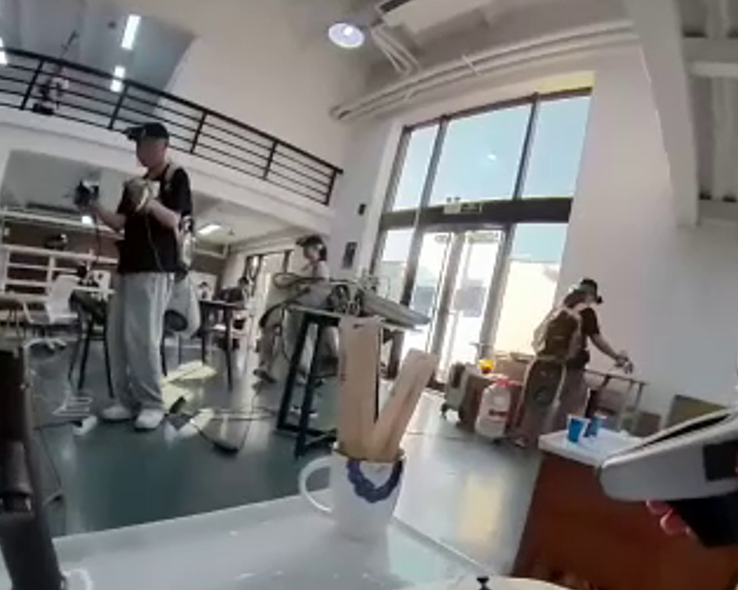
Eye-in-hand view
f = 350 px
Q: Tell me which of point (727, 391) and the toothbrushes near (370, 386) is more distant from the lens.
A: Point (727, 391) is further away.
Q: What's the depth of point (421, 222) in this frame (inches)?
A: Roughly 220.8 inches.
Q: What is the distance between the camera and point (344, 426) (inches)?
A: About 13.5 inches.
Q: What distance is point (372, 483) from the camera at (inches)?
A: I'd say 12.3 inches.
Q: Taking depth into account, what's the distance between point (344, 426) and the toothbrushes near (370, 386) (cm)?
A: The distance is about 4.8 centimeters.
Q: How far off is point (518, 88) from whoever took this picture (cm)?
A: Its depth is about 463.3 centimeters.
